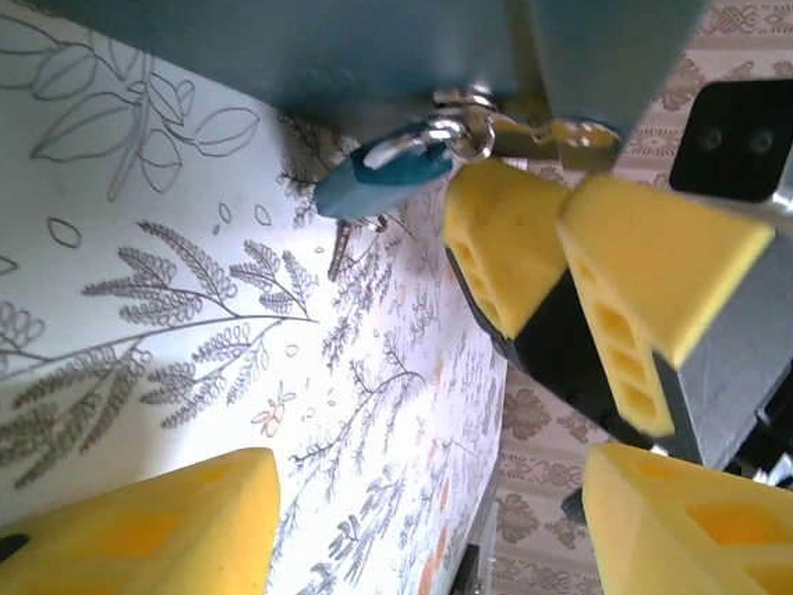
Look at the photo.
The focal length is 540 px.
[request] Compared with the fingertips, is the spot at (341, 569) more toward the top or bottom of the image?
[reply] Bottom
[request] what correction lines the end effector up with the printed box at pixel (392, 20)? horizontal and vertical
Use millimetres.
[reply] Left by 6 millimetres, up by 70 millimetres
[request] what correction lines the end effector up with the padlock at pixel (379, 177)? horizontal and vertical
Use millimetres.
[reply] Left by 11 millimetres, up by 39 millimetres
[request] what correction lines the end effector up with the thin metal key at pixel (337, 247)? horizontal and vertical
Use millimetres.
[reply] Left by 26 millimetres, up by 10 millimetres
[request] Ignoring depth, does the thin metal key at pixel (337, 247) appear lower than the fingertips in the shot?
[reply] No
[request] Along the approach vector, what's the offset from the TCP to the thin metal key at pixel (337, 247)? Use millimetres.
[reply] 74 millimetres
